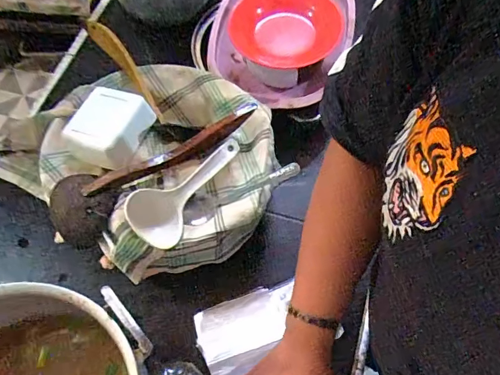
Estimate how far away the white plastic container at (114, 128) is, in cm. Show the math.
Edges: (128, 92), (86, 163)
Physical size ~ 11.0 cm
Size in the image = sqrt((128 - 86)**2 + (163 - 92)**2) = 82 px
Focal length ~ 410 px
Distance = focal length * physical size / size in the image = 410 * 11.0 / 82 = 55.0 cm
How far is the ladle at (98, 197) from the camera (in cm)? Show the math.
Edges: (72, 245), (253, 105)
Physical size ~ 29.0 cm
Size in the image = sqrt((253 - 72)**2 + (245 - 105)**2) = 229 px
Distance = focal length * physical size / size in the image = 410 * 29.0 / 229 = 51.9 cm
